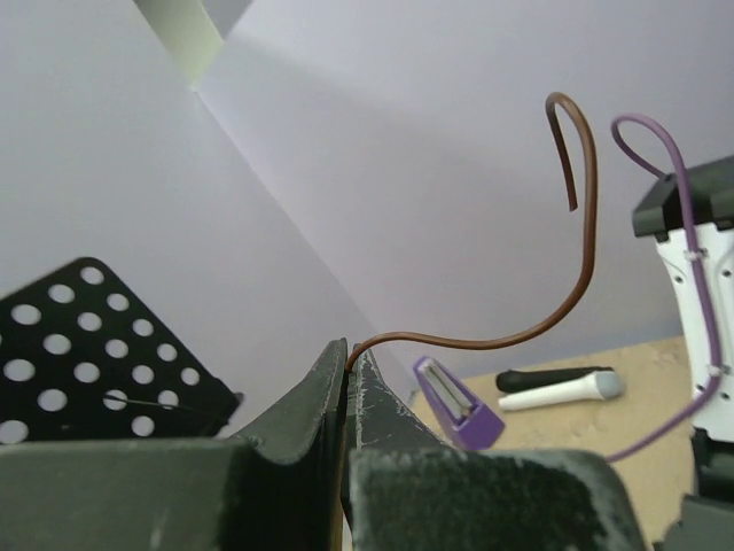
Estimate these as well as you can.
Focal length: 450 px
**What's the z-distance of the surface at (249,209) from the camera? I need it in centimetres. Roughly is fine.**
around 101 centimetres

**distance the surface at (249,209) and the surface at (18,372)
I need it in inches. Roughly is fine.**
around 24 inches

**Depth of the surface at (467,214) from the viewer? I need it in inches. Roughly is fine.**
around 35 inches

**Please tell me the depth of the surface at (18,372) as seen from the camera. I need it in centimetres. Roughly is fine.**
around 44 centimetres

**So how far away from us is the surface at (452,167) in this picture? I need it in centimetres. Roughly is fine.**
around 85 centimetres

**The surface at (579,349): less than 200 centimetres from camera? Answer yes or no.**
yes

